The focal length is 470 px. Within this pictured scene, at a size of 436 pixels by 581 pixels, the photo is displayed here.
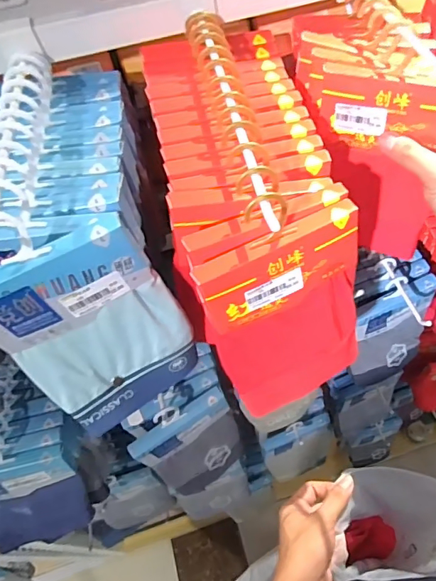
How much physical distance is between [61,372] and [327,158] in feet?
0.875

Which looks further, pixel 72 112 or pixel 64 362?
pixel 72 112

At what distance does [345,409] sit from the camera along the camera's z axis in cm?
83.6

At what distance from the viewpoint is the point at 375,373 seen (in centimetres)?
68.3

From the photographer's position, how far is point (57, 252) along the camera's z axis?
32.3 centimetres

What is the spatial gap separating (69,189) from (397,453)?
136.0 centimetres

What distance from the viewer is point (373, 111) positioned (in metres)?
0.393

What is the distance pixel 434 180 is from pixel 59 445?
488 mm

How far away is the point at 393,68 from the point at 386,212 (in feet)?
0.428

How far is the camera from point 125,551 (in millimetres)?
1530

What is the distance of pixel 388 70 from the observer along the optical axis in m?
0.378

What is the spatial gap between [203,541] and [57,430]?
1154 millimetres

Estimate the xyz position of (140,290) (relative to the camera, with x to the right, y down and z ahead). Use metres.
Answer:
(-0.055, 0.001, 0.370)

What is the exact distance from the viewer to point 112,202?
0.348 metres

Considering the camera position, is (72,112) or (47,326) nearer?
(47,326)

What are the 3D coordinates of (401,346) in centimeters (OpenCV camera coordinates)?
(27.9, 8.5, 66.0)

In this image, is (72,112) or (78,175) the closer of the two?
(78,175)

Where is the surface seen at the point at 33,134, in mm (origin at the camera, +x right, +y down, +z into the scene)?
(-130, -113, 370)

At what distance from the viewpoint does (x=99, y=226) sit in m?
0.325

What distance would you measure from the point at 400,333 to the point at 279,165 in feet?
1.310

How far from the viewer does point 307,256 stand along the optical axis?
12.79 inches
